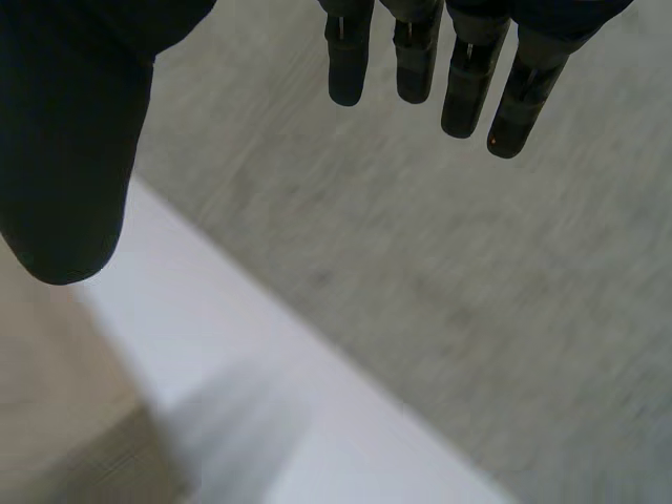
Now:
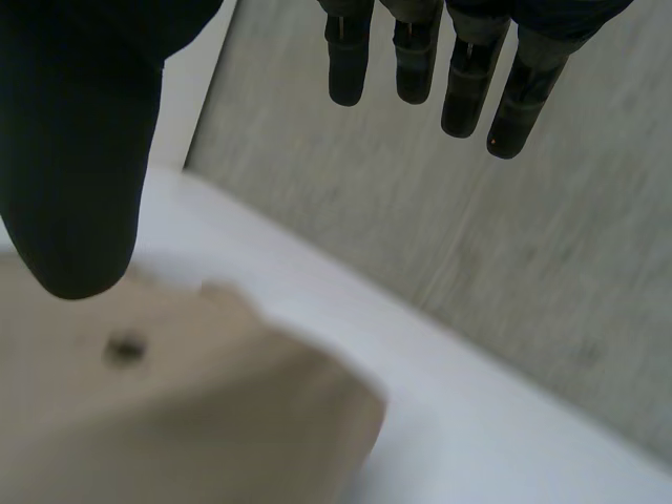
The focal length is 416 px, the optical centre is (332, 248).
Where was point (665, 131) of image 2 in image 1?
[404, 107]
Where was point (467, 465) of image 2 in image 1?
[175, 350]
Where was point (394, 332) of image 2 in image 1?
[157, 240]
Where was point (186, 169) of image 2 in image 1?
out of view
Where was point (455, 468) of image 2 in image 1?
[160, 351]
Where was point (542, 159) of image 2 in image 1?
[316, 107]
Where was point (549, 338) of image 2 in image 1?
[295, 263]
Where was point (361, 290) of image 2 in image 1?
[140, 199]
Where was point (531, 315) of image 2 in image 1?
[285, 242]
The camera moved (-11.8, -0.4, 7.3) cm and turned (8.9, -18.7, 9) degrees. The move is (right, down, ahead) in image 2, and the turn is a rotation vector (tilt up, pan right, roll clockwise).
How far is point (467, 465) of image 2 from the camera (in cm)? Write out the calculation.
Match in image 1: (175, 350)
Lens distortion: small
With the camera's turn undone = (175, 350) rotated by (-8.9, 18.7, -9) degrees = (335, 427)
Shift in x = 335 - 467 = -132 px
Pixels from centre = 335 - 332 = 3 px
Depth = (focal length * move right - pixels from centre * move ahead) / shift = (416 * (-11.8) - 3 * 7.3) / (-132) = (-4908.8 - 21.9) / (-132) = -4930.7 / (-132) = 37.4 cm
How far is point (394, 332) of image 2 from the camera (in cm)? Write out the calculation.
Match in image 1: (157, 240)
Lens distortion: small
With the camera's turn undone = (157, 240) rotated by (-8.9, 18.7, -9) degrees = (306, 319)
Shift in x = 306 - 394 = -88 px
Pixels from centre = 306 - 332 = -26 px
Depth = (focal length * move right - pixels from centre * move ahead) / shift = (416 * (-11.8) - (-26) * 7.3) / (-88) = (-4908.8 - (-189.8)) / (-88) = -4719 / (-88) = 53.6 cm
